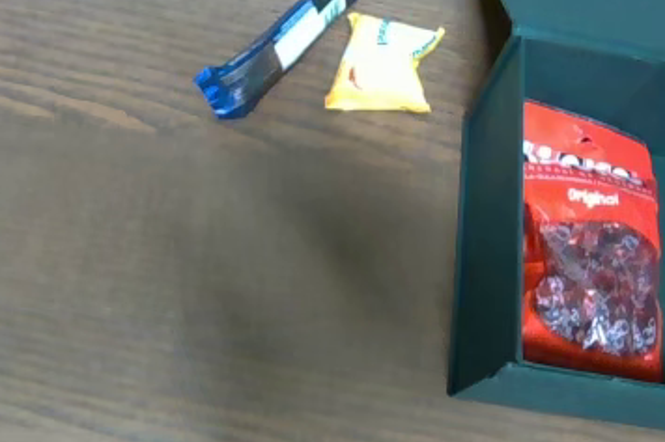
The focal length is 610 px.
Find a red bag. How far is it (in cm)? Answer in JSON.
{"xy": [589, 306], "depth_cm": 30.6}
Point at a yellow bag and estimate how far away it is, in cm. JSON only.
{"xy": [378, 86], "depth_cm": 36.4}
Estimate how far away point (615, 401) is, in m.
0.282
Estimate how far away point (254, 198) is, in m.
0.357
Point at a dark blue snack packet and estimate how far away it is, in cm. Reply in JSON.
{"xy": [232, 82], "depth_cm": 35.3}
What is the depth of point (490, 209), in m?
0.315
